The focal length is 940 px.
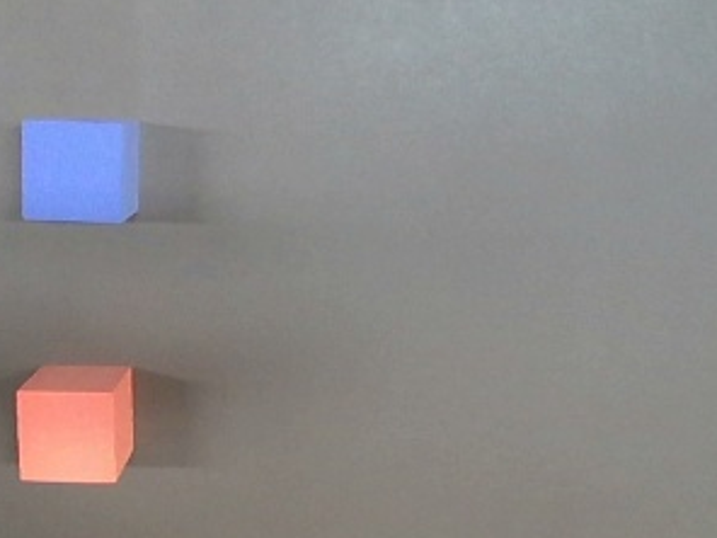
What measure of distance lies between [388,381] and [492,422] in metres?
0.077

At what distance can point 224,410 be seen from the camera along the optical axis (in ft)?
2.106

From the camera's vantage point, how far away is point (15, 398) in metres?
0.634

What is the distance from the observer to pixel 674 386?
650mm

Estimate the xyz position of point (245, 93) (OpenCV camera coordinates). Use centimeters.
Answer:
(-7.4, -11.4, 60.2)

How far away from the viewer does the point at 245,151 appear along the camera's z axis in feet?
1.998

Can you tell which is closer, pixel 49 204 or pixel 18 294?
pixel 49 204

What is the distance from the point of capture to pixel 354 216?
2.034 ft

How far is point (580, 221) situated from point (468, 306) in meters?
0.091

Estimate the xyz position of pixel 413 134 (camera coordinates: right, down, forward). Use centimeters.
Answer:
(3.4, -8.7, 61.1)

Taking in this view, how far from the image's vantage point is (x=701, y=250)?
632 mm

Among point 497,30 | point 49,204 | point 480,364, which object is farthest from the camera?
point 480,364

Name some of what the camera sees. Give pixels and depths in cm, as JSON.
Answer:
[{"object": "orange block", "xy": [76, 425], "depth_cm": 57.5}, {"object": "purple block", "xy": [78, 173], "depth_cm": 54.9}]

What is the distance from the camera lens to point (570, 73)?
1.993ft

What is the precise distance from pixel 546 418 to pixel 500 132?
7.74 inches

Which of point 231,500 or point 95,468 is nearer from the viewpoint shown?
point 95,468

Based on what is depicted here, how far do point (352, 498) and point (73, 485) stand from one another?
0.196m

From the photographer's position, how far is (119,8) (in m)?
0.588
